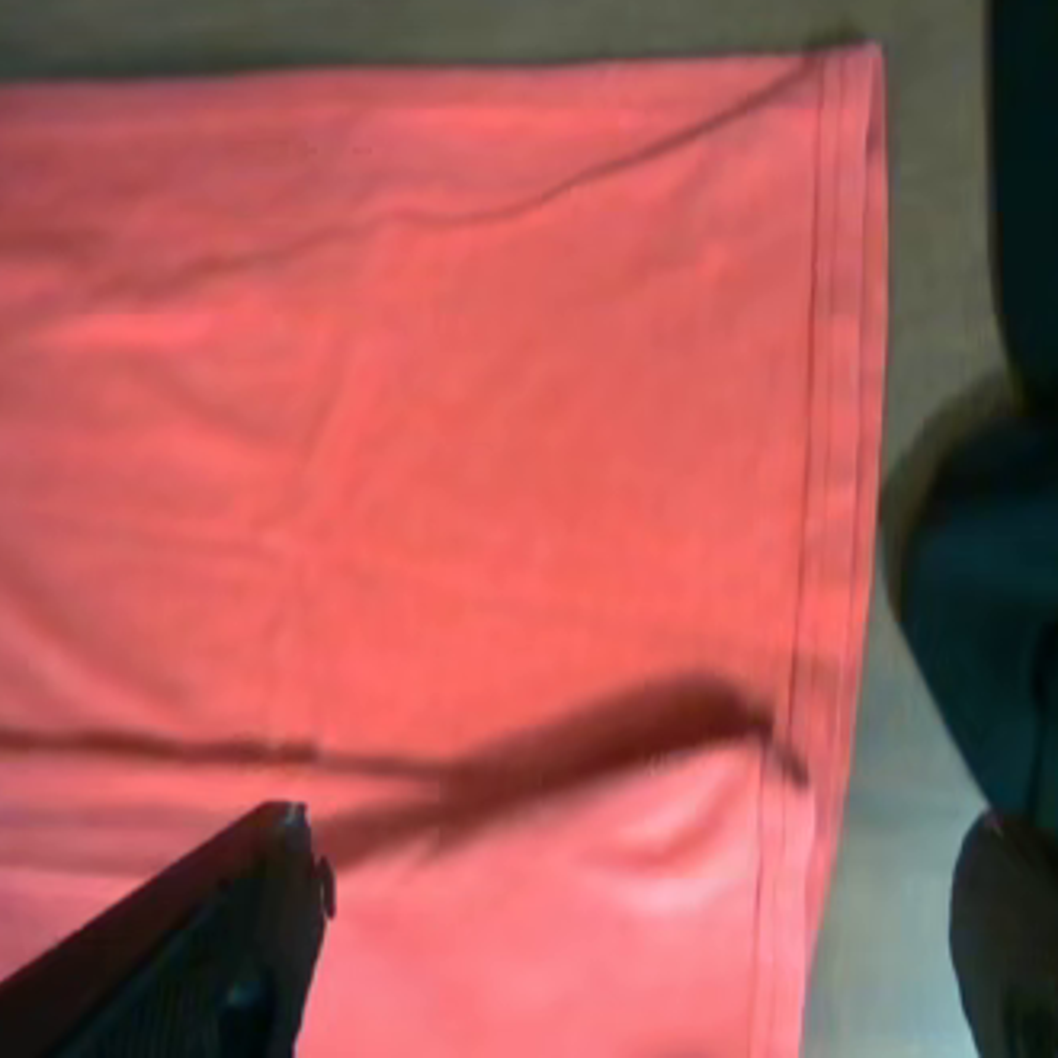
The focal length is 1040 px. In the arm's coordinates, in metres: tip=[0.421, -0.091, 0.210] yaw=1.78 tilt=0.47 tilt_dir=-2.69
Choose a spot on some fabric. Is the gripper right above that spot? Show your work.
Fabric: pixel (248, 447)
Where the gripper would land: (724, 613)
Offset right in the picture ~ -0.151 m
Offset up in the picture ~ 0.050 m
Picture right, in the arm's axes = (cos(yaw), sin(yaw)) = (cos(1.78), sin(1.78)) = (-0.208, 0.978)
Picture up, in the arm's axes = (-sin(yaw), cos(yaw)) = (-0.978, -0.208)
Move = offset right * picture right + offset up * picture up = -0.151 * (-0.208, 0.978) + 0.050 * (-0.978, -0.208) = (-0.017, -0.158) m
New position = tip + move = (0.421, -0.091) + (-0.017, -0.158) = (0.404, -0.249) m
Length of the move = sqrt((-0.017)**2 + (-0.158)**2) = 0.159 m
Lined up (within 0.02 m)? 0.159 >= 0.02, so no
